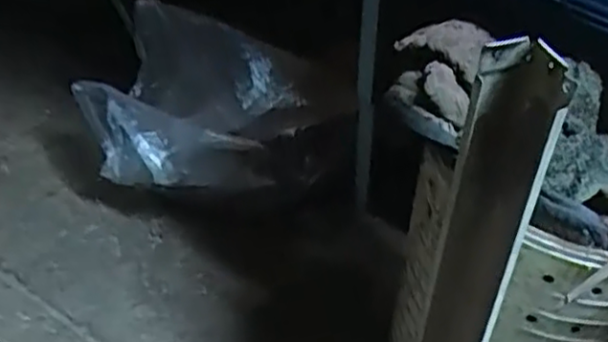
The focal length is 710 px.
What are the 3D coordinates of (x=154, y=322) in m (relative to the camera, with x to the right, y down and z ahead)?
(-0.183, 0.187, 0.889)

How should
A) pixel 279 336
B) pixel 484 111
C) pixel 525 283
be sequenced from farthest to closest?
pixel 279 336, pixel 525 283, pixel 484 111

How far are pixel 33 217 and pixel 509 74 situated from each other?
78.2 centimetres

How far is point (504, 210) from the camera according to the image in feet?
1.518

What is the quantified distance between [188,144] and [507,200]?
540mm

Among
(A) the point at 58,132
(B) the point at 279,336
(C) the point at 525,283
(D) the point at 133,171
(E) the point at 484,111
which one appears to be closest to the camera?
(E) the point at 484,111

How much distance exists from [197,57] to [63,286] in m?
0.357

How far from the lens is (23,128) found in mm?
1129

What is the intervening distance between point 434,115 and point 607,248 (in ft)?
0.510

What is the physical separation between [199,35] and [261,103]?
0.382ft

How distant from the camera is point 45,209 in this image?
3.294 feet

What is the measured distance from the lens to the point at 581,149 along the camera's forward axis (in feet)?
1.711

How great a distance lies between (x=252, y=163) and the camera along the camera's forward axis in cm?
92.3

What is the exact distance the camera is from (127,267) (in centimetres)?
94.7

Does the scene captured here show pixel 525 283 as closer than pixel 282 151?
Yes

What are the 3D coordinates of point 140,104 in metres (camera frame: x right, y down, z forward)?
(-0.201, -0.080, 0.920)

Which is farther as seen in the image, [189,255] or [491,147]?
[189,255]

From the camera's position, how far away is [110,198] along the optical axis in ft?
3.369

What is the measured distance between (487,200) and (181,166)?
0.563 m

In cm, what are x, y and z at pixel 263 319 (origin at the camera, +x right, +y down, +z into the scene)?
(-5.0, 18.6, 89.2)

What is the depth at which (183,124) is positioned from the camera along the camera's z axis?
2.938ft

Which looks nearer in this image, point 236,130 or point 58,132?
point 236,130

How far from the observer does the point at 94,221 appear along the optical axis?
98.5cm
